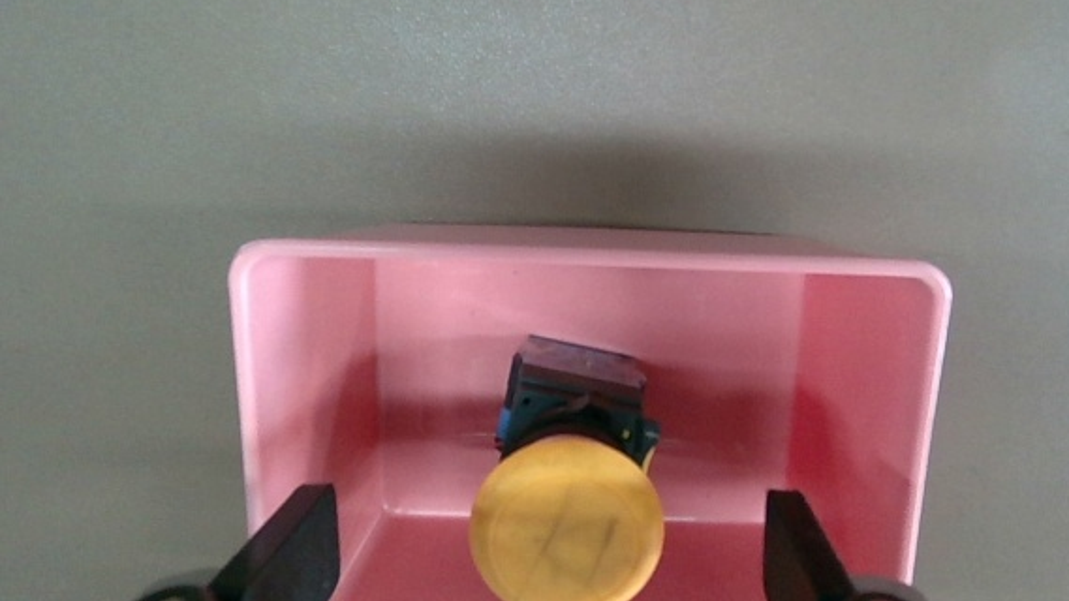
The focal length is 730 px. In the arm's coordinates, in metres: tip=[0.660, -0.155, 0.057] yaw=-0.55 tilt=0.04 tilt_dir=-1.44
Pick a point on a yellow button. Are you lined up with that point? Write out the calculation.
Yellow button: at (566, 517)
Spot straight below the gripper: (558, 507)
Gap right in the image ≈ 0.003 m
Gap up in the image ≈ 0.009 m
Image right, in the arm's axes = (cos(yaw), sin(yaw)) = (cos(-0.55), sin(-0.55)) = (0.853, -0.523)
Image up, in the arm's axes = (-sin(yaw), cos(yaw)) = (0.523, 0.853)
Move = gap right * image right + gap up * image up = 0.003 * (0.853, -0.523) + 0.009 * (0.523, 0.853) = (0.007, 0.006) m
New position = tip + move = (0.660, -0.155) + (0.007, 0.006) = (0.667, -0.149) m
Length of the move = sqrt(0.007^2 + 0.006^2) = 0.009 m
Lined up (within 0.02 m)? 0.009 < 0.02, so yes
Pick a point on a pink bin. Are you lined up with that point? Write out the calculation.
Pink bin: at (791, 357)
Spot straight below the gripper: (558, 507)
Gap right in the image ≈ 0.070 m
Gap up in the image ≈ 0.015 m
Image right, in the arm's axes = (cos(yaw), sin(yaw)) = (cos(-0.55), sin(-0.55)) = (0.853, -0.523)
Image up, in the arm's axes = (-sin(yaw), cos(yaw)) = (0.523, 0.853)
Move = gap right * image right + gap up * image up = 0.070 * (0.853, -0.523) + 0.015 * (0.523, 0.853) = (0.068, -0.024) m
New position = tip + move = (0.660, -0.155) + (0.068, -0.024) = (0.728, -0.179) m
Length of the move = sqrt(0.068^2 + (-0.024)^2) = 0.072 m
Lined up (within 0.02 m)? 0.072 >= 0.02, so no
